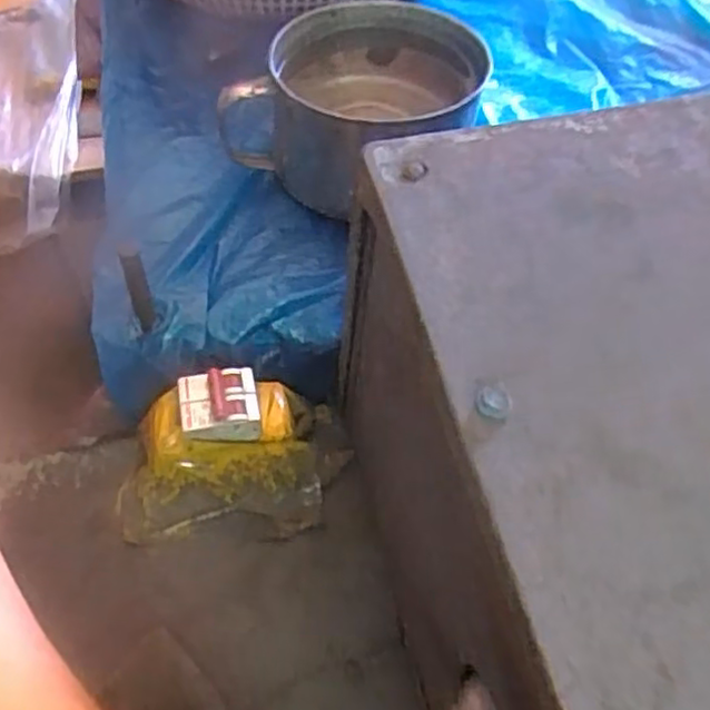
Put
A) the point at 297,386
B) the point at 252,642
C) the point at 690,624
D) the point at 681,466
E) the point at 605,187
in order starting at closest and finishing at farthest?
1. the point at 690,624
2. the point at 681,466
3. the point at 605,187
4. the point at 252,642
5. the point at 297,386

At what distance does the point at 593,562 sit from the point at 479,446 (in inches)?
1.76

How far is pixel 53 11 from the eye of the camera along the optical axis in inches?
49.20

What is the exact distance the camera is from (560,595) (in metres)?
0.229

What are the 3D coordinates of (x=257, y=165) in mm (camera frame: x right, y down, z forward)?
(-70, -135, 519)

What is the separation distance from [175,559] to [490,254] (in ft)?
0.892

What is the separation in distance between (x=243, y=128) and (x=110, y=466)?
0.267 m

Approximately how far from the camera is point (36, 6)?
4.176 ft

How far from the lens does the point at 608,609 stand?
22.8cm

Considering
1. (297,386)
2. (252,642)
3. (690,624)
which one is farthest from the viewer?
(297,386)

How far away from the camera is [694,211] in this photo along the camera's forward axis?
30.6cm

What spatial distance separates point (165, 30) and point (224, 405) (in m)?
0.399

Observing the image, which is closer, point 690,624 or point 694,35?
point 690,624

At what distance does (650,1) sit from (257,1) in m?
0.338

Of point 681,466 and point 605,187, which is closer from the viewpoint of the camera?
point 681,466

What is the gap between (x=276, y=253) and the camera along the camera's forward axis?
1.594 feet

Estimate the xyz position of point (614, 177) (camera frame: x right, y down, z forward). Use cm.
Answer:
(10.3, -7.3, 31.6)

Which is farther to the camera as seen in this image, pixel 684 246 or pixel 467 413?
pixel 684 246

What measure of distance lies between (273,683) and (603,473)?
254 millimetres

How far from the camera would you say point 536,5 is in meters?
0.648

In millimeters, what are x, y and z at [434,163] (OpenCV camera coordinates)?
(32, -81, 315)

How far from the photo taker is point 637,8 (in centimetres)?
66.3

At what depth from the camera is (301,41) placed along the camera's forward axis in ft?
1.672
